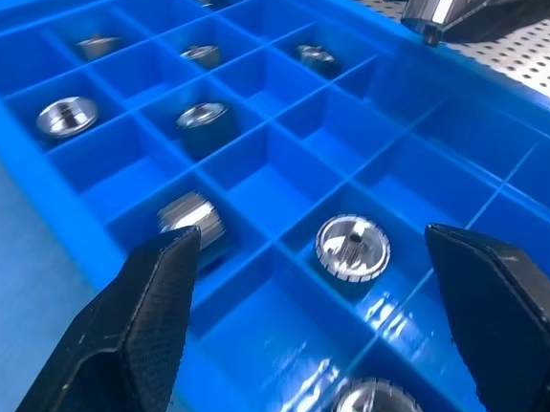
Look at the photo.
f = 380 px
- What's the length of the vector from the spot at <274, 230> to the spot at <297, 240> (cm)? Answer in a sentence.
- The direct distance between the spot at <274, 230> and the spot at <297, 240> works out to 2.4 cm.
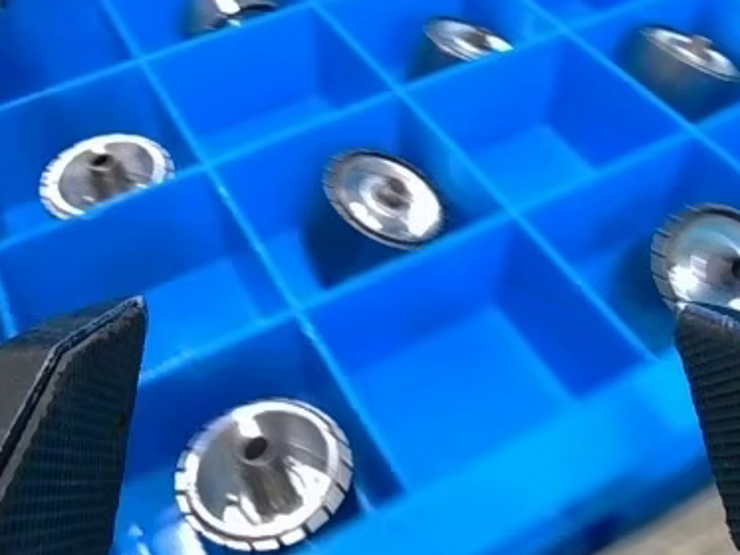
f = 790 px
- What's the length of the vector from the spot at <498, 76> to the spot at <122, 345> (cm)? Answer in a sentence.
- The direct distance between the spot at <498, 76> and the spot at <122, 345> works out to 16.1 cm.
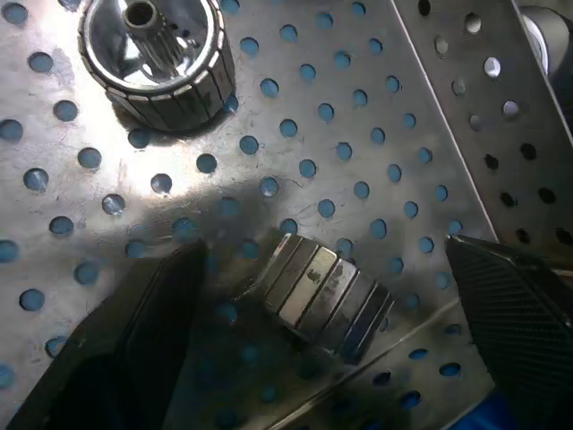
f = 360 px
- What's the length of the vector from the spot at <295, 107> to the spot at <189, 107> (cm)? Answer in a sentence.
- The direct distance between the spot at <295, 107> and the spot at <189, 107> works out to 3.7 cm.
